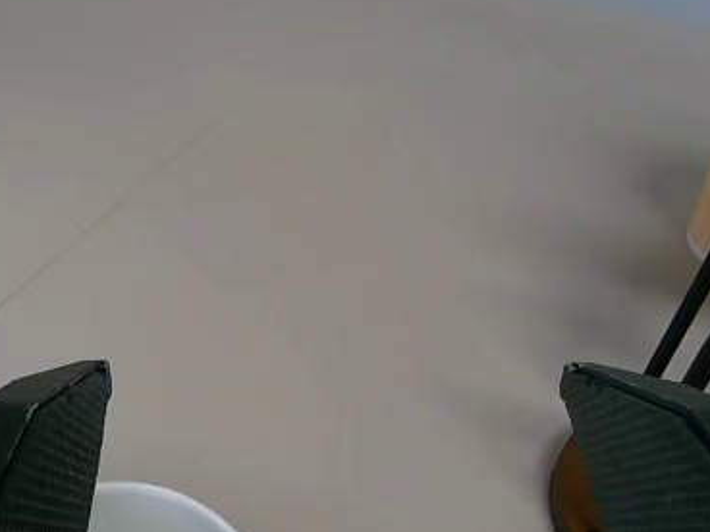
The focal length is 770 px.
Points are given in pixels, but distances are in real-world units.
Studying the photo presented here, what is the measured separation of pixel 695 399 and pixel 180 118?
456 millimetres

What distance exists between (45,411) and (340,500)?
224 millimetres

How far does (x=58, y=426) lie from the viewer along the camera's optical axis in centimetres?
7.9

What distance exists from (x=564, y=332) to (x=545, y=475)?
0.086 metres

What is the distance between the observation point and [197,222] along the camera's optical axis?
1.346ft

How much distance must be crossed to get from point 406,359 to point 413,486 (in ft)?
0.222

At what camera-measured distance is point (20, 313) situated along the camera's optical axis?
342 mm

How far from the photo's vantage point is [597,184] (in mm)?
477

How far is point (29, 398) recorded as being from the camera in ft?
0.249

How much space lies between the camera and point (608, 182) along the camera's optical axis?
0.480m

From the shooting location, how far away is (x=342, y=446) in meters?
0.303

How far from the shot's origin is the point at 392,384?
0.333 meters

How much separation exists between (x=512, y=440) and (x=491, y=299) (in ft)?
0.284

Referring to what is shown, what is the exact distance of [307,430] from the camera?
12.10 inches

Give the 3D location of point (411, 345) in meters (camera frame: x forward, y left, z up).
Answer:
(0.352, -0.026, -0.037)

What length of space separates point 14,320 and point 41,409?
0.956 ft

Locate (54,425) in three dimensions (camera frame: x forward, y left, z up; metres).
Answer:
(0.077, 0.032, -0.017)

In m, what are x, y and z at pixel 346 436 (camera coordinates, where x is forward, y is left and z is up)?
(0.307, 0.004, -0.070)

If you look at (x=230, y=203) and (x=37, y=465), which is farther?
(x=230, y=203)
